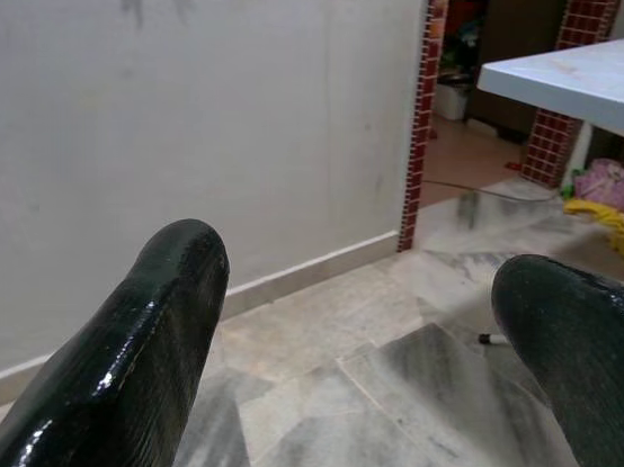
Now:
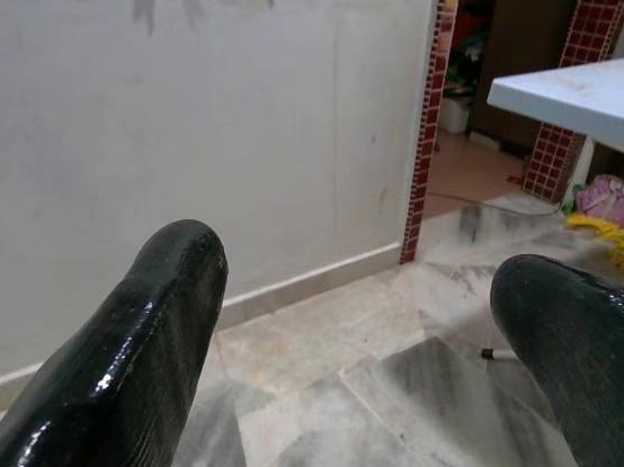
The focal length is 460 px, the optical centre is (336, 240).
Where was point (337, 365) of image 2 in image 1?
[335, 352]
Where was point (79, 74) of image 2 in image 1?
[70, 69]
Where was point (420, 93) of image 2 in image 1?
[413, 81]
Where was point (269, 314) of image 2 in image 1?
[268, 304]
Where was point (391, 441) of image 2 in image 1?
[389, 426]
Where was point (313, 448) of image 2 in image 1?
[312, 434]
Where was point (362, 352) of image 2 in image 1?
[360, 340]
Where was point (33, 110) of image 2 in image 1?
[25, 106]
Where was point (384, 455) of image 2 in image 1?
[382, 439]
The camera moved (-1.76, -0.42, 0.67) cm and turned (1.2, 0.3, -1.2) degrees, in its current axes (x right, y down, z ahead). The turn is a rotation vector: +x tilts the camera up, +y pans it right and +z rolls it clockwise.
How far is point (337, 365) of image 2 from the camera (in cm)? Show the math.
Same point in image 1: (335, 352)
Lens distortion: small
Without the rotation = (335, 352) rotated by (-1.2, -0.3, 1.2) degrees = (330, 362)
Disparity in x = 330 − 337 = -7 px, too small to triangulate
Estimated depth ≈ 121.9 cm
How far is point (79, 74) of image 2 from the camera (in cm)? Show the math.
Same point in image 1: (70, 69)
Lens distortion: small
Without the rotation = (70, 69) rotated by (-1.2, -0.3, 1.2) degrees = (72, 74)
Disparity in x = 72 − 79 = -7 px, too small to triangulate
Estimated depth ≈ 86.5 cm
